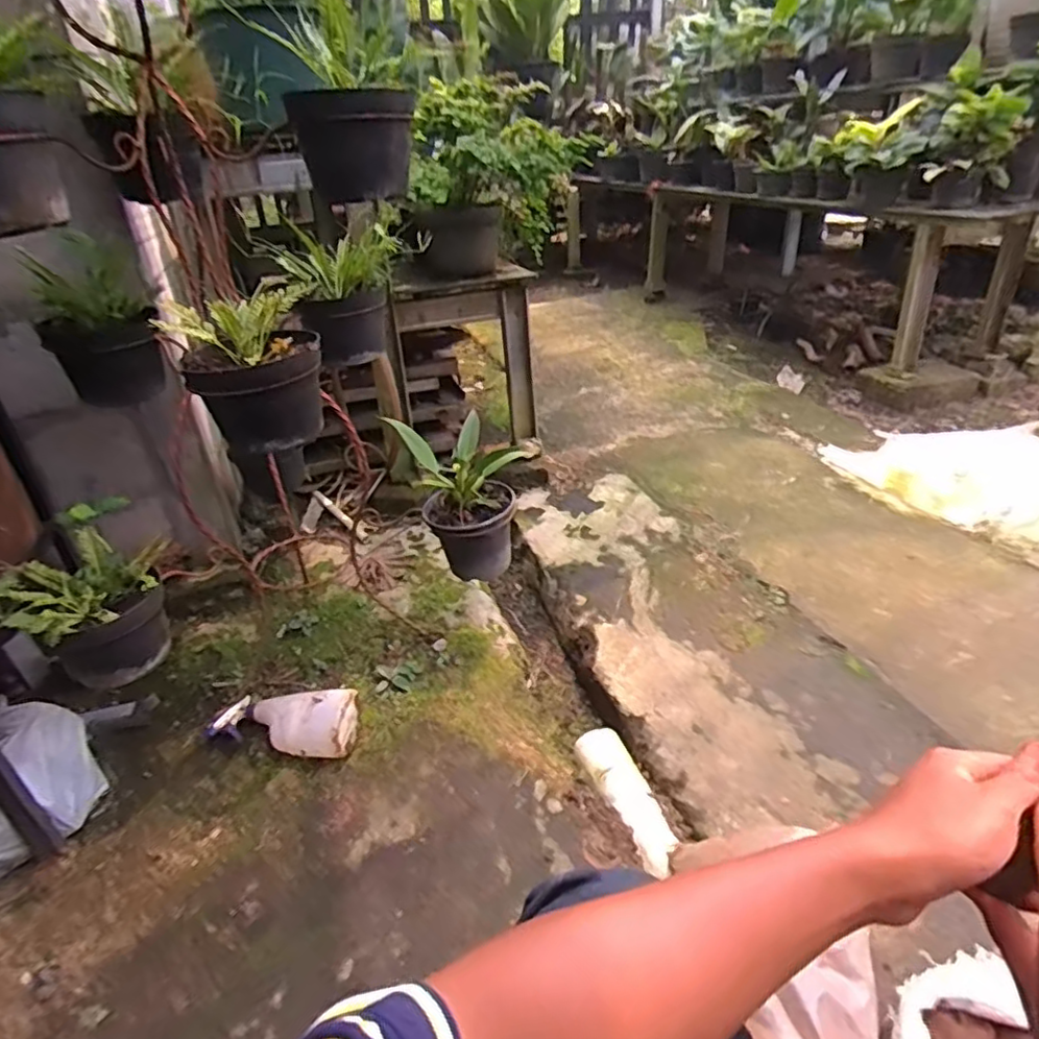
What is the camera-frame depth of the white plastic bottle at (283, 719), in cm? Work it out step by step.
Opposite edges: (209, 725), (359, 724)
Real size across the view ≈ 25.4 cm
Size in the image = √((359 − 209)² + (725 − 724)²) = 150 px
Focal length ≈ 640 px
Distance from the camera = focal length × real size ÷ size in the image = 640 × 25.4 ÷ 150 = 108.4 cm
